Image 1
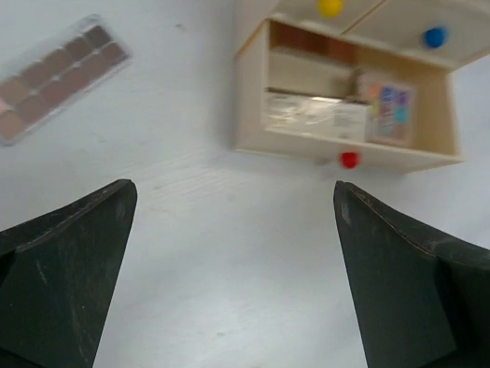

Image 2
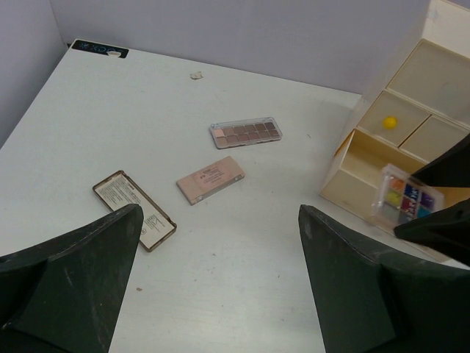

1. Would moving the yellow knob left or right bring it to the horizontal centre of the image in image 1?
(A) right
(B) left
B
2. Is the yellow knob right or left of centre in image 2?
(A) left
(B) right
B
